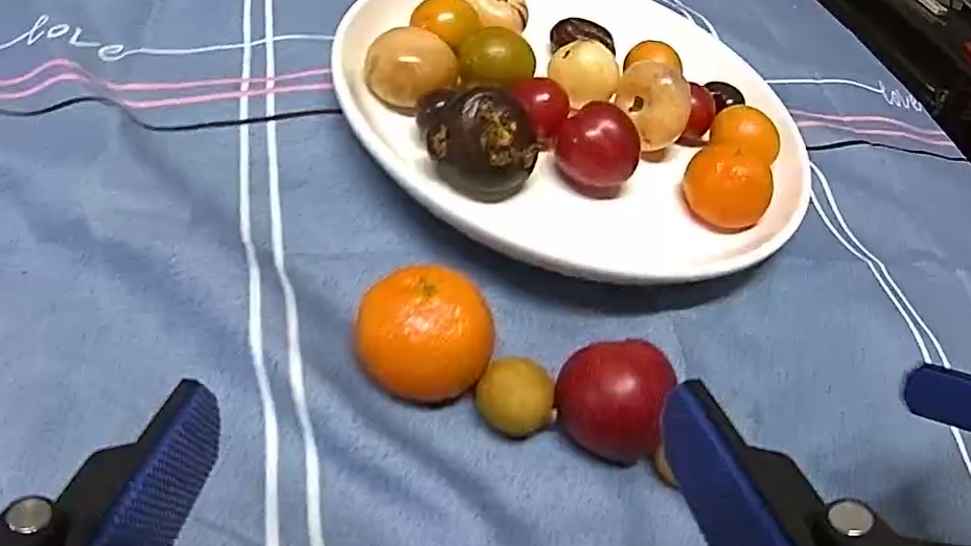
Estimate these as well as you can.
The blue striped cloth lies at roughly two hundred twenty-eight millimetres from the camera.
A gripper closing on the small yellow fruit near (514,397) needs an opening of about twenty-five millimetres.
Measured from the camera, the small yellow fruit near (514,397) is one hundred ninety-seven millimetres away.
In camera coordinates, the red fruit near (614,401) has a depth of one hundred ninety-one millimetres.
